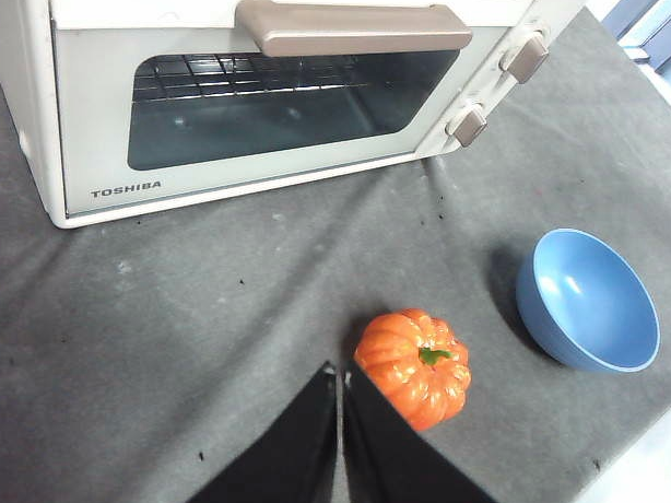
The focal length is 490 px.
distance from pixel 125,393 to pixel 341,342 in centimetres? 15.4 centimetres.
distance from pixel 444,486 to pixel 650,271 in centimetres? 63.6 centimetres.
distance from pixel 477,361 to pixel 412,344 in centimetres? 11.4 centimetres.
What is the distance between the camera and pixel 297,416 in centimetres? 9.0 centimetres.
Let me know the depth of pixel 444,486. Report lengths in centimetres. 6.9 centimetres.
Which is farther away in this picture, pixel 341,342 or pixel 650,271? Pixel 650,271.
